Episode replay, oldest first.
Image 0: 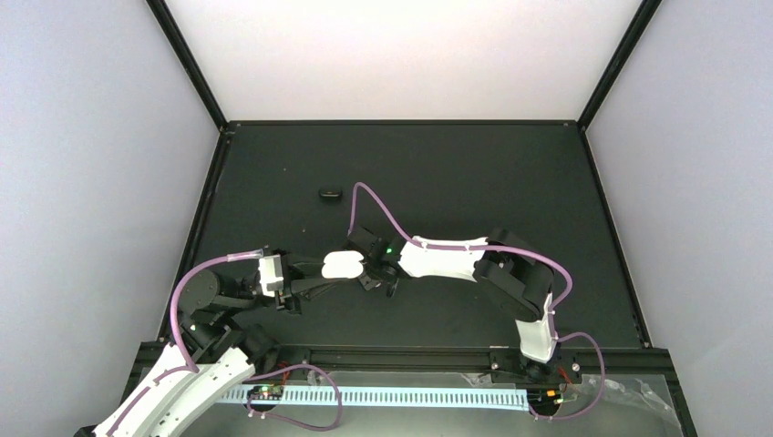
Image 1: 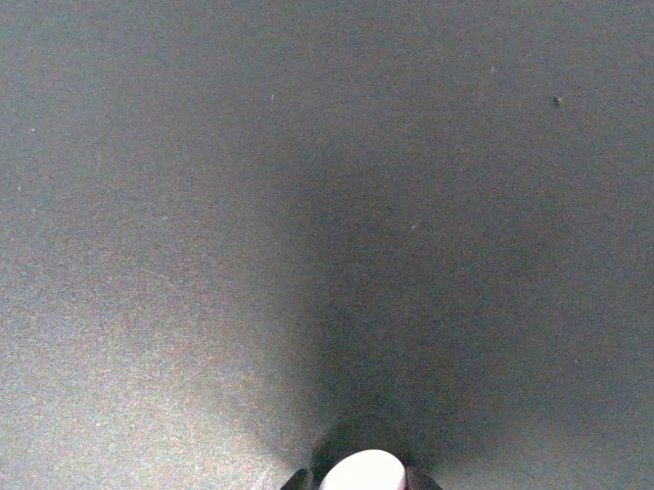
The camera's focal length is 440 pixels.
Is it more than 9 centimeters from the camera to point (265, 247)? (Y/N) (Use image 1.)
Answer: Y
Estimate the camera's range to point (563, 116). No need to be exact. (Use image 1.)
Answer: 10 centimeters
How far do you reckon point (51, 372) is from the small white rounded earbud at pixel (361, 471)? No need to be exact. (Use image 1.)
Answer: 9 centimeters
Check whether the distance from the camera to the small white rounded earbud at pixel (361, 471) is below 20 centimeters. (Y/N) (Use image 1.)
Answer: Y
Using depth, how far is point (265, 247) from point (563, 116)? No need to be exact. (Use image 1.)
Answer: 8 centimeters
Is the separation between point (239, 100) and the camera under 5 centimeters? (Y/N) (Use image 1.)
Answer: N
